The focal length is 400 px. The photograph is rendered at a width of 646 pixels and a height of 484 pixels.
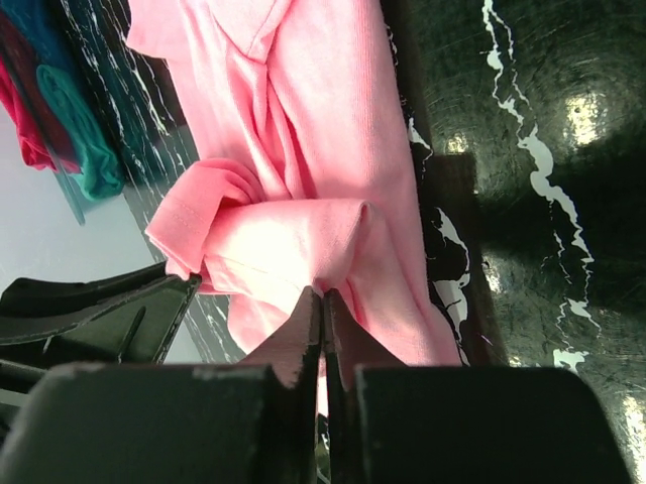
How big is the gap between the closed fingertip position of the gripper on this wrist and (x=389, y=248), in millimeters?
33

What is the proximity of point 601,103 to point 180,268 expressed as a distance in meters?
0.21

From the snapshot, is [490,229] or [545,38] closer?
[545,38]

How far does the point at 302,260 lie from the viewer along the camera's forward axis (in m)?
0.15

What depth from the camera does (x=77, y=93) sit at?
1.675 feet

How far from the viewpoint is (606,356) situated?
0.359ft

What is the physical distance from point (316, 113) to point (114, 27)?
0.965 feet

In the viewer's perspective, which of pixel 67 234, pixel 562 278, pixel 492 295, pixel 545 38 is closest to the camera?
pixel 545 38

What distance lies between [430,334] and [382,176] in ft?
0.20

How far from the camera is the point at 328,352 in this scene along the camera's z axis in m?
0.09

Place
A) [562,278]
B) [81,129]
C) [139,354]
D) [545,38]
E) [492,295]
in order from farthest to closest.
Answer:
[81,129], [139,354], [492,295], [562,278], [545,38]

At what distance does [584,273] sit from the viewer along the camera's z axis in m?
0.10

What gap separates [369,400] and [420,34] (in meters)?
0.11

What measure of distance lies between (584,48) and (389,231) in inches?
2.81

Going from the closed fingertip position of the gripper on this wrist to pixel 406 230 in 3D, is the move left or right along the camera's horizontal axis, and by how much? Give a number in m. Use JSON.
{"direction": "right", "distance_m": 0.029}

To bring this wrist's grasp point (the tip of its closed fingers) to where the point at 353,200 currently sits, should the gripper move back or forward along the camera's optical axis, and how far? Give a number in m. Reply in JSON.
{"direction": "back", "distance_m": 0.018}

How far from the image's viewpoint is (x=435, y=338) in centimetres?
14.7

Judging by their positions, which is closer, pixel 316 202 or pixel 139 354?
pixel 316 202

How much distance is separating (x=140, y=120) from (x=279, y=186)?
295 mm

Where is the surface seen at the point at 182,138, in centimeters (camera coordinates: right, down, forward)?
(-11.7, -8.7, 31.7)

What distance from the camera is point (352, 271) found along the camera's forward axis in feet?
0.46

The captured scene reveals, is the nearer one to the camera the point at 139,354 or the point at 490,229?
the point at 490,229

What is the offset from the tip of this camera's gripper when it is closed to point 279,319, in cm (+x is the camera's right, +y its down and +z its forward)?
(-2.6, 2.3, 8.1)

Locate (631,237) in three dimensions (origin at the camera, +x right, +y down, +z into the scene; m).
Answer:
(0.072, -0.002, 0.092)

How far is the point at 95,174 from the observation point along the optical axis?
546 mm

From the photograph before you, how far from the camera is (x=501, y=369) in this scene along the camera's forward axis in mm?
34

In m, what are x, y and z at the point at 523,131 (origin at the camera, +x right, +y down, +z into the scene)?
(0.051, -0.030, 0.102)
